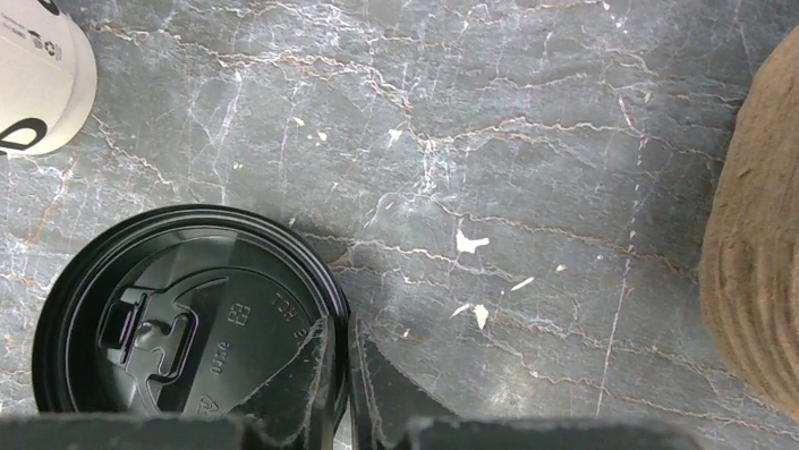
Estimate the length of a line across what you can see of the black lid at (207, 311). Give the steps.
Physical size ≈ 9.2 cm
Edges: (44, 304), (347, 317)
Size in pixels = sqrt((347 - 44)^2 + (317 - 304)^2) = 303 px
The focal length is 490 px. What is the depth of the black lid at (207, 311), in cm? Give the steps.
Depth = focal length * physical size / size in pixels = 490 * 9.2 / 303 = 14.9 cm
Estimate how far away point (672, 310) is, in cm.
15.7
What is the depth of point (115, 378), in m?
0.16
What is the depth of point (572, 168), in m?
0.16
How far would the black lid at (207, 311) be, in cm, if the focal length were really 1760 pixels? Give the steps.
Depth = focal length * physical size / size in pixels = 1760 * 9.2 / 303 = 53.4 cm
